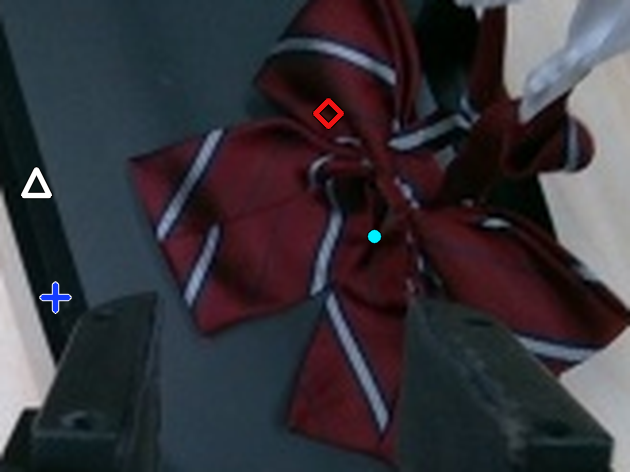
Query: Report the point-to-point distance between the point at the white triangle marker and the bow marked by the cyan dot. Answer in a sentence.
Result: In the real scene, the point at the white triangle marker and the bow marked by the cyan dot are separated by 11.2 cm, point to point.
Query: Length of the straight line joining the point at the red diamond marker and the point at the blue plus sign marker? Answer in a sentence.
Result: The distance of the point at the red diamond marker from the point at the blue plus sign marker is about 10.5 cm.
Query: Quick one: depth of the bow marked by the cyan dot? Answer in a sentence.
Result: Seen from the camera, the bow marked by the cyan dot lies at a depth of 26.1 cm.
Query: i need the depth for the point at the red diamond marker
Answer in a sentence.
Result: Looking through the camera, the point at the red diamond marker is about 26.2 cm away.
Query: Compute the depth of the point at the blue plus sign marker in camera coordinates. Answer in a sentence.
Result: The range from the camera to the point at the blue plus sign marker is 26.4 cm.
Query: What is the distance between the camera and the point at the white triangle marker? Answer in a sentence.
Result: Looking through the camera, the point at the white triangle marker is about 27.0 cm away.
